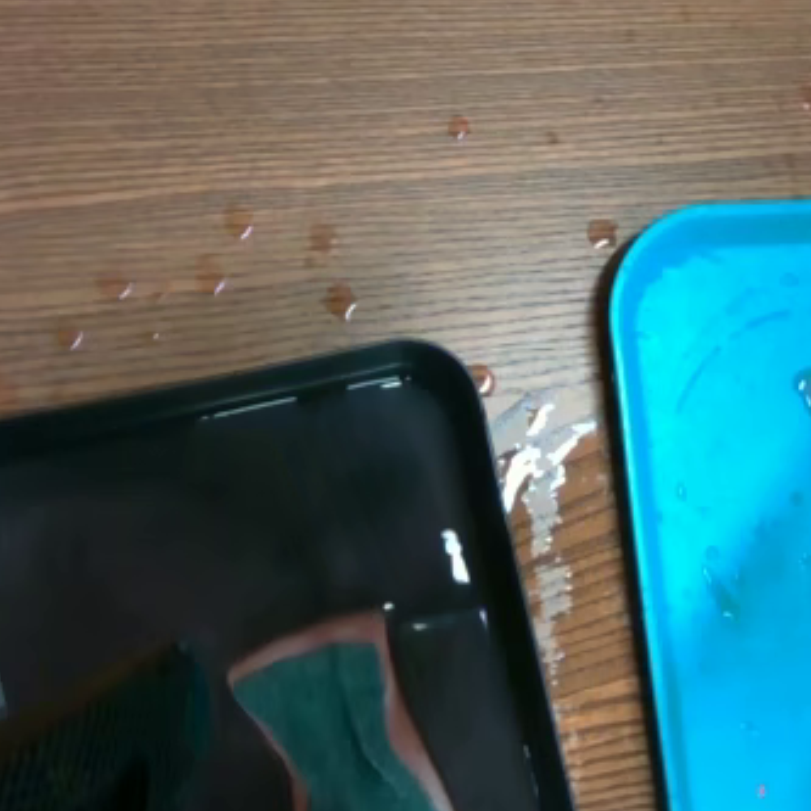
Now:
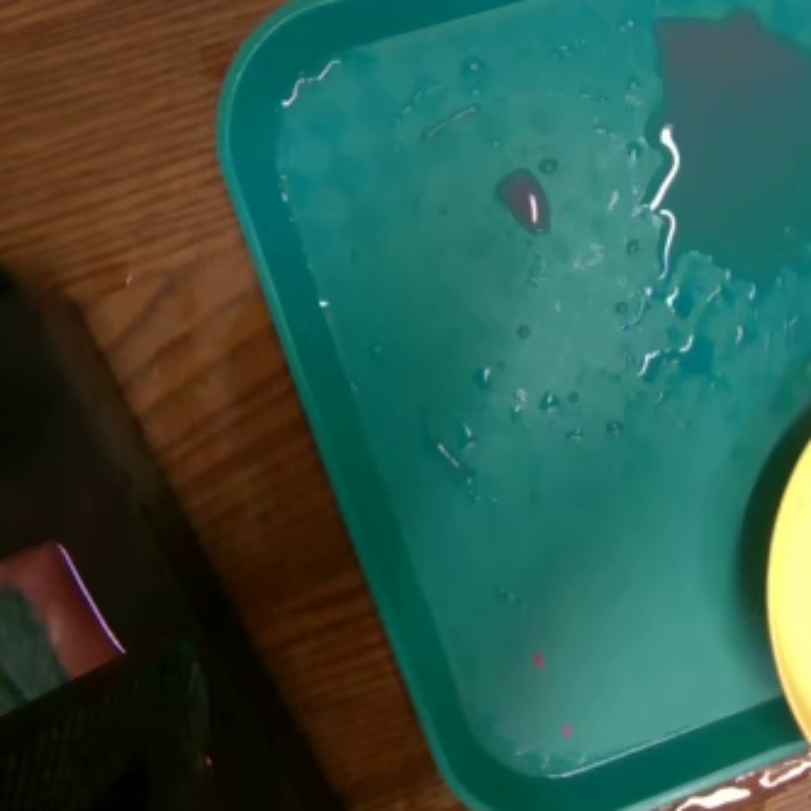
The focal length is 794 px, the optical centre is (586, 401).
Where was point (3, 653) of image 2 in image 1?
[354, 707]
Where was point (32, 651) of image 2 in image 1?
[375, 709]
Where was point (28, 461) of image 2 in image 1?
[377, 531]
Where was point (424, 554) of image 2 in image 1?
[687, 676]
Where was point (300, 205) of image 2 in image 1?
[644, 359]
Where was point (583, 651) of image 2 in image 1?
[800, 789]
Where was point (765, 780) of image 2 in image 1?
out of view
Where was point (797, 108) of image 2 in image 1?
out of view
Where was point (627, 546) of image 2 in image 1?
out of view
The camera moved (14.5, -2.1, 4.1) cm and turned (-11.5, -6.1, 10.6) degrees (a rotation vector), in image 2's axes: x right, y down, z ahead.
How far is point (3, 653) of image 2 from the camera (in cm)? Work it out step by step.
In image 1: (354, 707)
Lens distortion: too large to triangulate
Estimated depth ≈ 23.9 cm
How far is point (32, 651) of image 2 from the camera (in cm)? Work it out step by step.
In image 1: (375, 709)
Lens distortion: small
Corrected for the turn = (375, 709) rotated by (11.5, 6.1, -10.6) degrees = (514, 557)
Shift in x = 514 - 32 = 482 px
Pixels from centre = 514 - 586 = -72 px
Depth = (focal length · move right - pixels from centre · move ahead) / shift = (794 · 14.5 - (-72) · 4.1) / 482 = (11513 - (-295.2)) / 482 = 11808.2 / 482 = 24.5 cm
